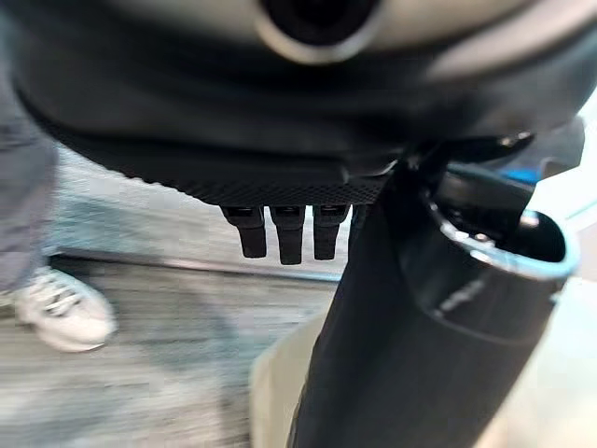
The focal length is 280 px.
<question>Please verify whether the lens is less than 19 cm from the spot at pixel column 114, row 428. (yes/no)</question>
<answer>No</answer>
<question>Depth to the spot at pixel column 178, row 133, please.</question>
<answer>5.8 cm</answer>
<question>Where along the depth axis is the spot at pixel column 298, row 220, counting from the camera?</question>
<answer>13.2 cm</answer>
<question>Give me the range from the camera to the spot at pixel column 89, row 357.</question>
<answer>47.1 cm</answer>
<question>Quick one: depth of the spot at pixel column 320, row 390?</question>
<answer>8.4 cm</answer>
